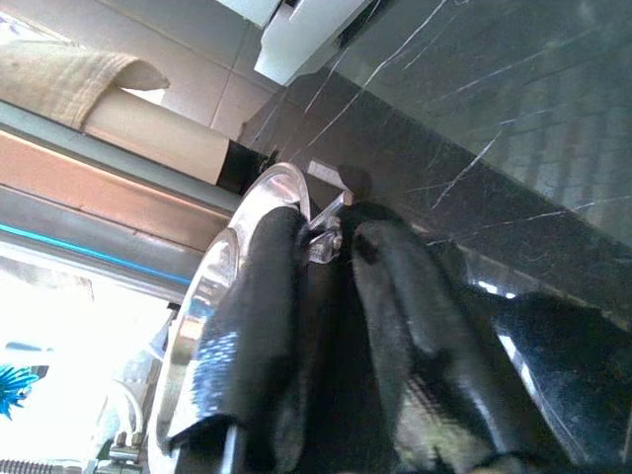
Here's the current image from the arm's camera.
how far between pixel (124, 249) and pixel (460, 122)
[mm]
It's about 251 millimeters.
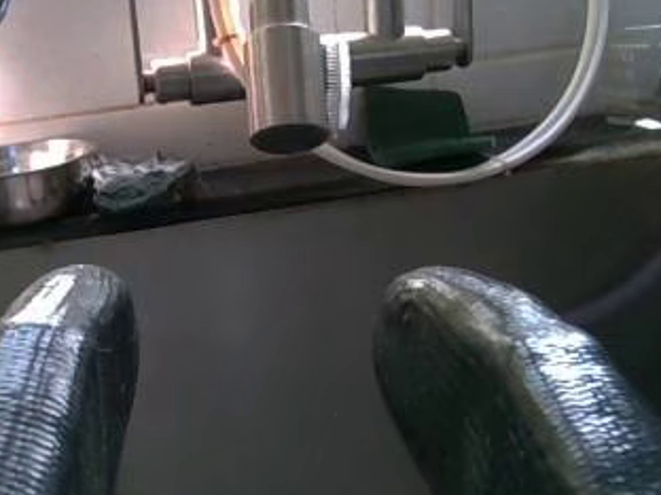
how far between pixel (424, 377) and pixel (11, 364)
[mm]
It's about 43 millimeters.
